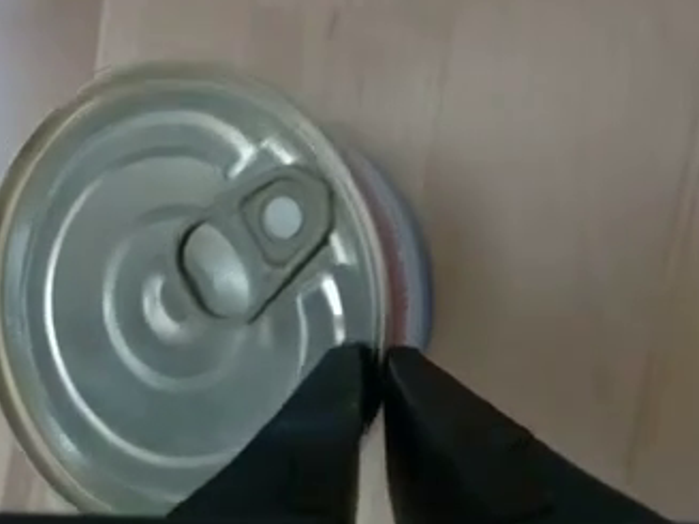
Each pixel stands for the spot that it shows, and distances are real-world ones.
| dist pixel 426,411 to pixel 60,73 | 13.9 centimeters |
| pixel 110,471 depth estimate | 11.7 centimeters |
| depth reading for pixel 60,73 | 17.1 centimeters |
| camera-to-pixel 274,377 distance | 11.7 centimeters |
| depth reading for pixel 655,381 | 12.6 centimeters |
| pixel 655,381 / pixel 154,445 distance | 8.8 centimeters |
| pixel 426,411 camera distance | 8.2 centimeters |
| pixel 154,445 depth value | 11.7 centimeters |
